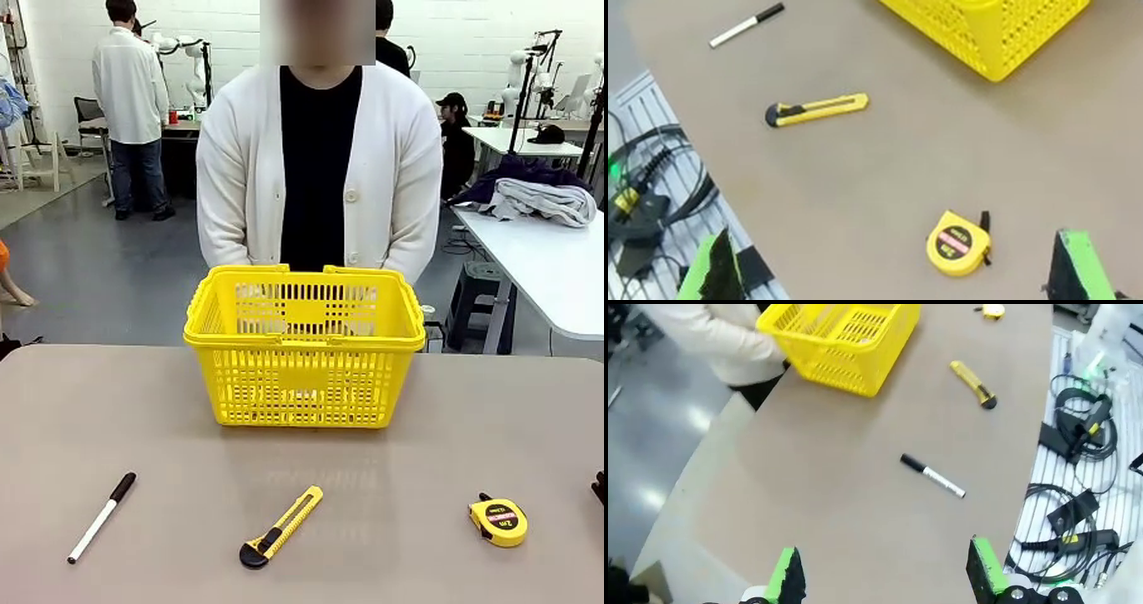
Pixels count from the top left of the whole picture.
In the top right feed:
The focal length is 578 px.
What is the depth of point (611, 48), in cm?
247.6
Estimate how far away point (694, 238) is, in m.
0.855
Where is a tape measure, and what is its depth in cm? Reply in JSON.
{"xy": [958, 241], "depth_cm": 57.5}
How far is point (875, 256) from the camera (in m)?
0.613
